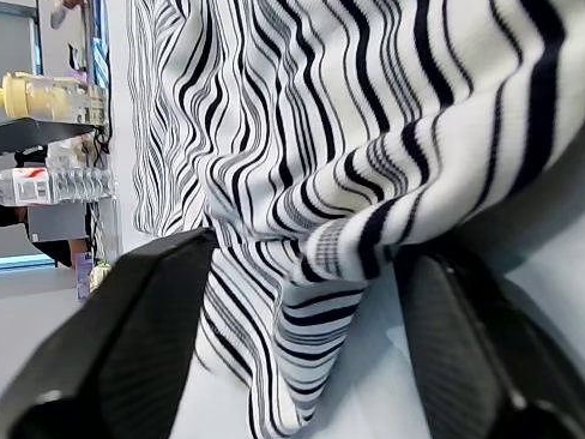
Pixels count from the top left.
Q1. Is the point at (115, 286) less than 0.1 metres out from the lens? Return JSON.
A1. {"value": true}

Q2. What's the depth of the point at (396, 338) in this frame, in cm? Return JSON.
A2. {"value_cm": 9.9}

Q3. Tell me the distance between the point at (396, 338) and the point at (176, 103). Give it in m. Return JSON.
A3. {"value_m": 0.182}

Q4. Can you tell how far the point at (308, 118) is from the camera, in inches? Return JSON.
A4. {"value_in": 3.9}

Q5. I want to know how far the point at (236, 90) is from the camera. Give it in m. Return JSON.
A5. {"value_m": 0.154}

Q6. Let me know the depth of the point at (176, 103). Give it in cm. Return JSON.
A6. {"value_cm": 21.6}

